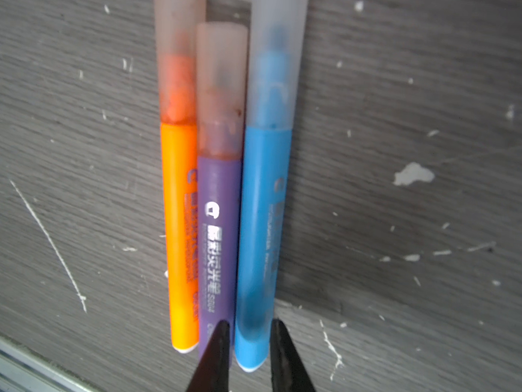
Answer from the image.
Question: From what the wrist cam shows, up or down to be dead-on the translucent cap seen at <278, 38>? Format: JSON
Answer: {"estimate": "up"}

Question: Tell me the distance from the viewpoint to the translucent cap seen at <278, 38>. Measure in cm. Format: JSON
Answer: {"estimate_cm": 6.9}

Question: For alignment with the translucent cap seen at <278, 38>, what lateral step should the arm take, in cm? Format: JSON Count right as positive.
Answer: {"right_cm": 0.8}

